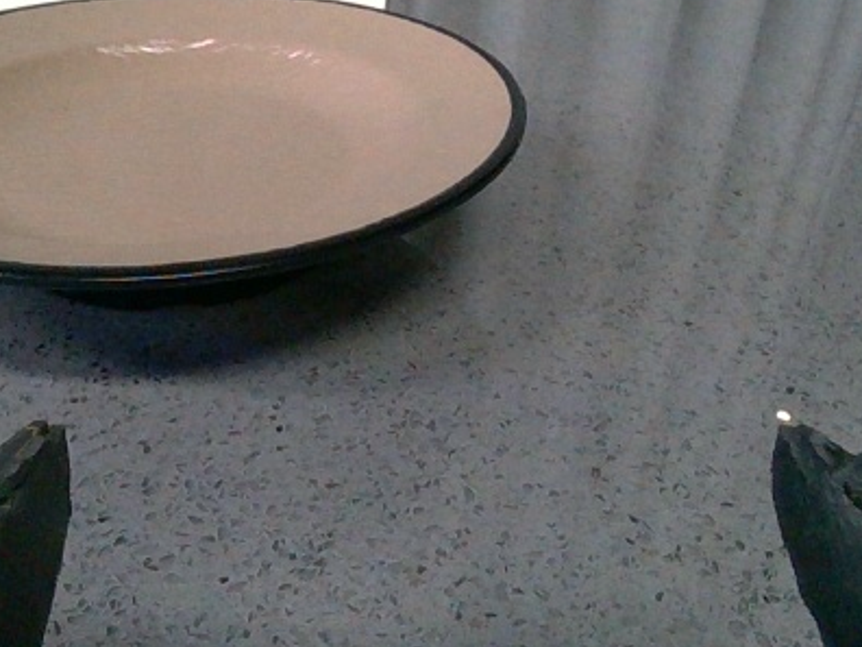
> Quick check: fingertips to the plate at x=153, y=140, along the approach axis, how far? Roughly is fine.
~21 cm
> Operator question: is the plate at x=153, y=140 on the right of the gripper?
No
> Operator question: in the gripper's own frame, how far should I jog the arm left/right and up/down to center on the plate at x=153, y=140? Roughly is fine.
Left by 7 cm, down by 5 cm
